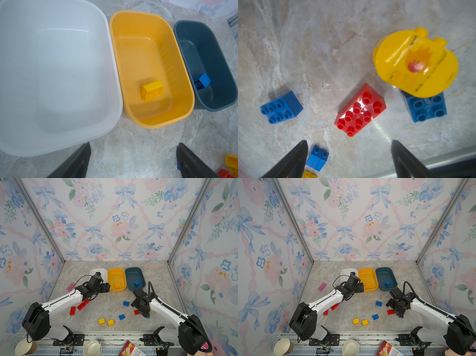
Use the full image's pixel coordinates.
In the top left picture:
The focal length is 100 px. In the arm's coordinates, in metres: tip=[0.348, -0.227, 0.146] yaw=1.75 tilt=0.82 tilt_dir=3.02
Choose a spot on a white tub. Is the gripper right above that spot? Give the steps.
White tub: at (54, 77)
Where the gripper would land: (113, 135)
Offset right in the image ~ -0.125 m
Offset up in the image ~ 0.110 m
Image right, in the arm's axes = (cos(yaw), sin(yaw)) = (cos(1.75), sin(1.75)) = (-0.178, 0.984)
Image up, in the arm's axes = (-sin(yaw), cos(yaw)) = (-0.984, -0.178)
Move = offset right * image right + offset up * image up = -0.125 * (-0.178, 0.984) + 0.110 * (-0.984, -0.178) = (-0.086, -0.143) m
Goal = tip + move = (0.348, -0.227) + (-0.086, -0.143) = (0.262, -0.370) m
Distance to move = sqrt((-0.086)**2 + (-0.143)**2) = 0.167 m
Lined up (within 0.02 m)? 0.167 >= 0.02, so no
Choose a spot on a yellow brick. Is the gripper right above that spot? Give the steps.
Yellow brick: at (153, 90)
Where the gripper would land: (113, 135)
Offset right in the image ~ 0.081 m
Offset up in the image ~ 0.091 m
Image right, in the arm's axes = (cos(yaw), sin(yaw)) = (cos(1.75), sin(1.75)) = (-0.178, 0.984)
Image up, in the arm's axes = (-sin(yaw), cos(yaw)) = (-0.984, -0.178)
Move = offset right * image right + offset up * image up = 0.081 * (-0.178, 0.984) + 0.091 * (-0.984, -0.178) = (-0.104, 0.064) m
Goal = tip + move = (0.348, -0.227) + (-0.104, 0.064) = (0.244, -0.163) m
Distance to move = sqrt((-0.104)**2 + 0.064**2) = 0.122 m
Lined up (within 0.02 m)? 0.122 >= 0.02, so no
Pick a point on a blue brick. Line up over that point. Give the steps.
Blue brick: at (202, 81)
Where the gripper would land: (113, 135)
Offset right in the image ~ 0.246 m
Offset up in the image ~ 0.134 m
Image right, in the arm's axes = (cos(yaw), sin(yaw)) = (cos(1.75), sin(1.75)) = (-0.178, 0.984)
Image up, in the arm's axes = (-sin(yaw), cos(yaw)) = (-0.984, -0.178)
Move = offset right * image right + offset up * image up = 0.246 * (-0.178, 0.984) + 0.134 * (-0.984, -0.178) = (-0.176, 0.218) m
Goal = tip + move = (0.348, -0.227) + (-0.176, 0.218) = (0.172, -0.009) m
Distance to move = sqrt((-0.176)**2 + 0.218**2) = 0.280 m
Lined up before moving (within 0.02 m)? 0.280 >= 0.02, so no
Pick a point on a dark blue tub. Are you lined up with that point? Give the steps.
Dark blue tub: at (217, 69)
Where the gripper would land: (113, 135)
Offset right in the image ~ 0.309 m
Offset up in the image ~ 0.176 m
Image right, in the arm's axes = (cos(yaw), sin(yaw)) = (cos(1.75), sin(1.75)) = (-0.178, 0.984)
Image up, in the arm's axes = (-sin(yaw), cos(yaw)) = (-0.984, -0.178)
Move = offset right * image right + offset up * image up = 0.309 * (-0.178, 0.984) + 0.176 * (-0.984, -0.178) = (-0.228, 0.273) m
Goal = tip + move = (0.348, -0.227) + (-0.228, 0.273) = (0.120, 0.046) m
Distance to move = sqrt((-0.228)**2 + 0.273**2) = 0.356 m
Lined up (within 0.02 m)? 0.356 >= 0.02, so no
